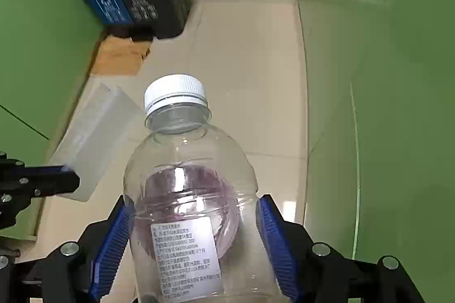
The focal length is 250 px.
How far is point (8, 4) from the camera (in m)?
0.564
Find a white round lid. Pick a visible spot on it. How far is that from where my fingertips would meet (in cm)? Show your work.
Where the fingertips would meet: at (195, 207), depth ≈ 12.9 cm
White round lid: at (174, 88), depth ≈ 11.9 cm
Forward = object depth − fingertip depth = 11.9 − 12.9 = -1.0 cm
Right of the fingertips ≈ -1.1 cm
Down from the fingertips ≈ -6.1 cm
Total distance = √(forward² + right² + down²) = √((-1.0)² + (-1.1)² + (-6.1)²) = 6.3 cm
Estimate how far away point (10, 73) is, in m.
0.651
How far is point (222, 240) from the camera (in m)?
0.080
